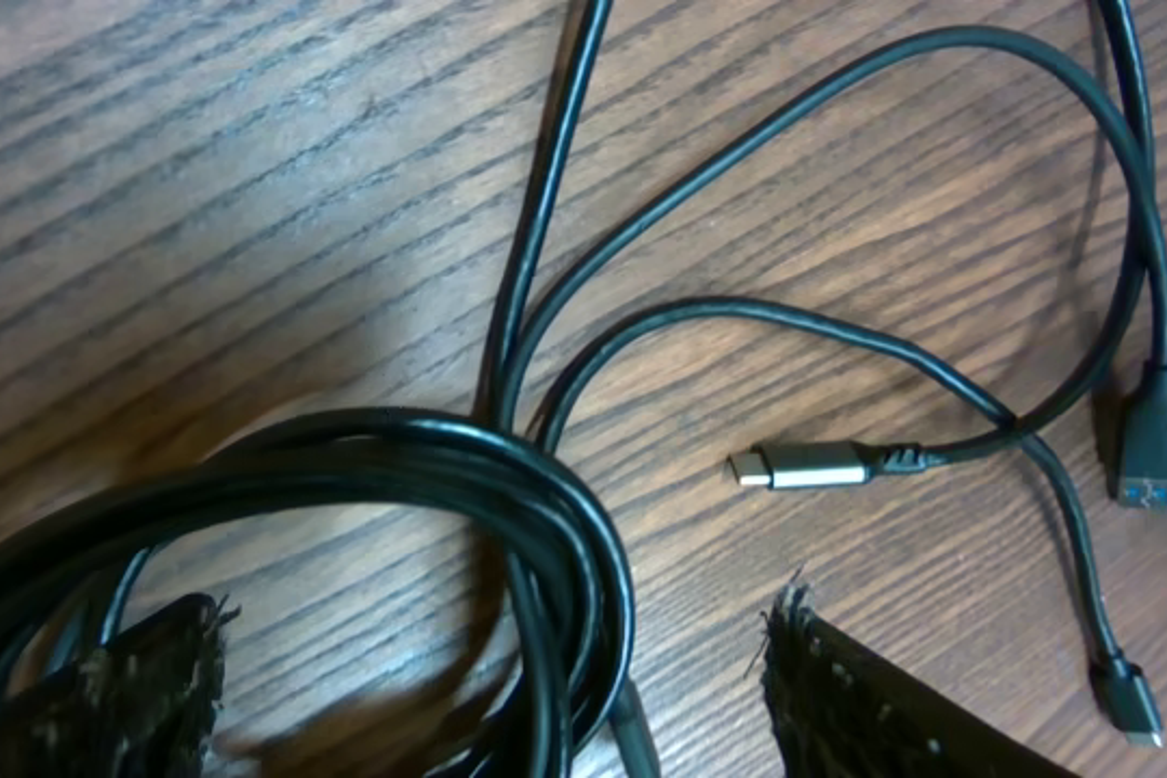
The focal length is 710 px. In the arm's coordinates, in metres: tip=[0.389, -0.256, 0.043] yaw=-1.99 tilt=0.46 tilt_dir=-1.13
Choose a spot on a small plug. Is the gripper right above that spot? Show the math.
Small plug: at (1155, 409)
Going straight down, the gripper lands at: (424, 530)
Gap right in the image ≈ 0.197 m
Gap up in the image ≈ 0.020 m
Image right, in the arm's axes = (cos(yaw), sin(yaw)) = (cos(-1.99), sin(-1.99)) = (-0.407, -0.913)
Image up, in the arm's axes = (-sin(yaw), cos(yaw)) = (0.913, -0.407)
Move = gap right × image right + gap up × image up = 0.197 × (-0.407, -0.913) + 0.020 × (0.913, -0.407) = (-0.062, -0.188) m
New position = tip + move = (0.389, -0.256) + (-0.062, -0.188) = (0.327, -0.444) m
Length of the move = √((-0.062)² + (-0.188)²) = 0.198 m
Lined up (within 0.02 m)? 0.198 ≥ 0.02, so no
